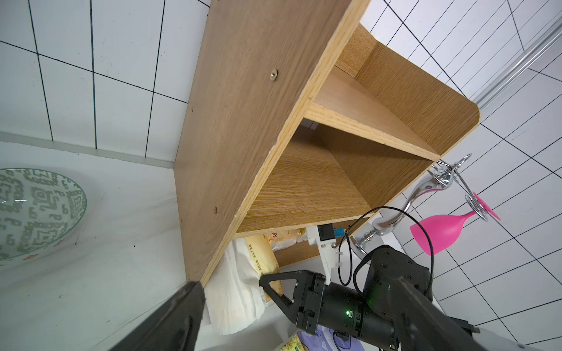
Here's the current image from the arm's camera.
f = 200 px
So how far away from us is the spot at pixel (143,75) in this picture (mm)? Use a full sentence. The range from the camera to the spot at pixel (143,75) is 333 mm.
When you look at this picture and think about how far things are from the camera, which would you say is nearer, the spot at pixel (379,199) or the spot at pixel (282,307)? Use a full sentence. Between the spot at pixel (282,307) and the spot at pixel (379,199), the nearer to the camera turns out to be the spot at pixel (282,307).
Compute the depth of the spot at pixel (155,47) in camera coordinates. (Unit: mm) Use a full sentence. The spot at pixel (155,47) appears at a camera distance of 314 mm.
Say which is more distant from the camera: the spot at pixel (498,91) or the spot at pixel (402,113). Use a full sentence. As for the spot at pixel (498,91) and the spot at pixel (402,113), the farther away is the spot at pixel (498,91).
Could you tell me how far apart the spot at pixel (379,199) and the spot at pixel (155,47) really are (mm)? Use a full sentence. The estimated distance from the spot at pixel (155,47) to the spot at pixel (379,199) is 467 mm.
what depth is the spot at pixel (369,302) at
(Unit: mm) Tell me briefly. The depth of the spot at pixel (369,302) is 217 mm.
